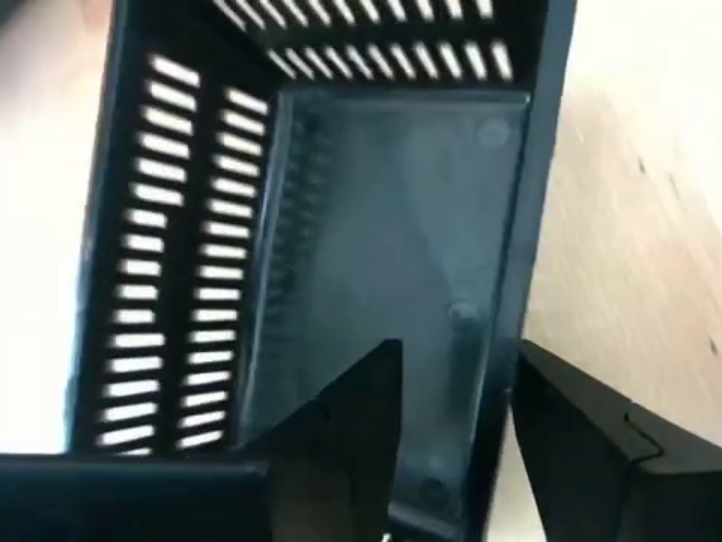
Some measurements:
Query: Along the viewing direction, how far away is the spot at (343, 77)? I need it in metres.
Result: 0.150
Query: Of the spot at (36, 249) and the spot at (467, 220), which sits deeper in the scene?
Result: spot at (36, 249)
Query: What depth would a depth sensor at the camera report for the spot at (259, 312)? I need it in metres.
Result: 0.168
Query: For this image, determine the depth of the spot at (605, 161). I need it in metres.
Result: 0.123
Query: quick q: the spot at (674, 322) under 0.06 m from the cam? Answer yes or no.
Result: No.
Query: Camera-to-spot at (707, 378) range? I need it in metres.
Result: 0.110
Query: Judging from the image, how far is the spot at (707, 378) from the spot at (259, 312)? I need it in metres.
Result: 0.132
